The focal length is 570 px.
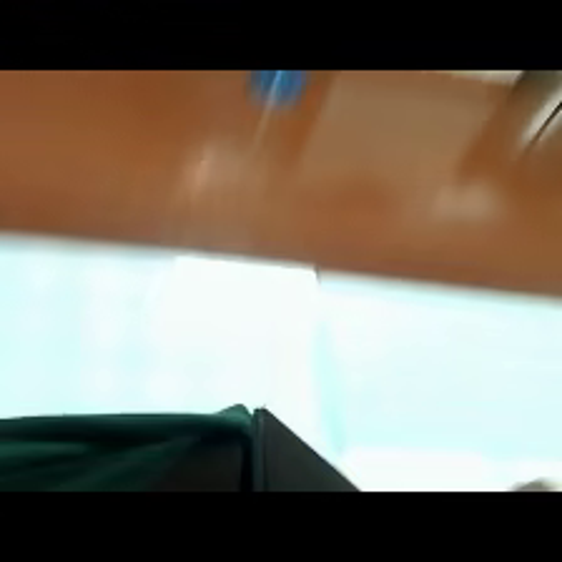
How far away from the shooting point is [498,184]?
2.531 feet

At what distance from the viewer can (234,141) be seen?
2.276 feet

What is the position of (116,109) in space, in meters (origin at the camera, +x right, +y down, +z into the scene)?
(-0.143, -0.229, 0.648)

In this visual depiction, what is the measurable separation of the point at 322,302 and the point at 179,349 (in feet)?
0.723

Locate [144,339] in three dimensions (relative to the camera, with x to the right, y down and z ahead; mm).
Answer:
(-123, 34, 708)

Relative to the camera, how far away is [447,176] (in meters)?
0.756

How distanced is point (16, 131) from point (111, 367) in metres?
0.293

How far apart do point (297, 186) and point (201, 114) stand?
0.166m

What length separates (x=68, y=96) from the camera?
2.069 ft

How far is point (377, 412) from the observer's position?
0.735 meters

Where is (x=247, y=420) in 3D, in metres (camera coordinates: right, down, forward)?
(0.001, 0.035, 0.184)

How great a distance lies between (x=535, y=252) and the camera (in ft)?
2.944

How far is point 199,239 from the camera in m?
0.801

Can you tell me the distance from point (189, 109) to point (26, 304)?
0.995 feet

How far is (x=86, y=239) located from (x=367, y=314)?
15.76 inches

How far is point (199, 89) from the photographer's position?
0.633m

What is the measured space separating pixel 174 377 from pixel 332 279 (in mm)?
284

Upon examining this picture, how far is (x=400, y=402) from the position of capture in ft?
2.466
